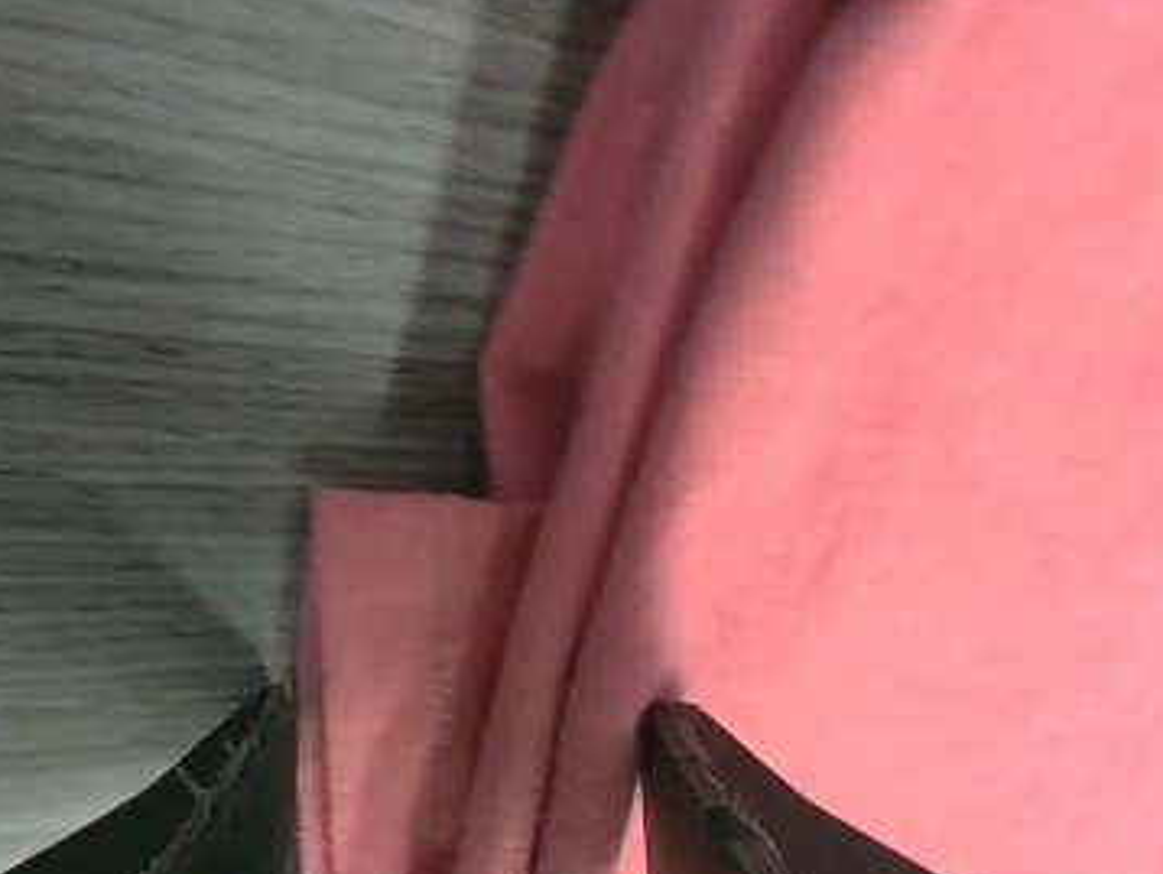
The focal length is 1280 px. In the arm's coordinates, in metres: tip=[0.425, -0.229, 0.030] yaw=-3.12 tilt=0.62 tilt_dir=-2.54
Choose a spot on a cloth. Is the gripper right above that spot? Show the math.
Cloth: at (1011, 362)
Spot straight below the gripper: (477, 722)
Offset right in the picture ≈ 0.069 m
Offset up in the picture ≈ 0.035 m
Picture right, in the arm's axes = (cos(yaw), sin(yaw)) = (cos(-3.12), sin(-3.12)) = (-1.000, -0.022)
Picture up, in the arm's axes = (-sin(yaw), cos(yaw)) = (0.022, -1.000)
Move = offset right * picture right + offset up * picture up = 0.069 * (-1.000, -0.022) + 0.035 * (0.022, -1.000) = (-0.068, -0.037) m
New position = tip + move = (0.425, -0.229) + (-0.068, -0.037) = (0.357, -0.266) m
Length of the move = sqrt((-0.068)^2 + (-0.037)^2) = 0.077 m
Lined up (within 0.02 m)? 0.077 >= 0.02, so no
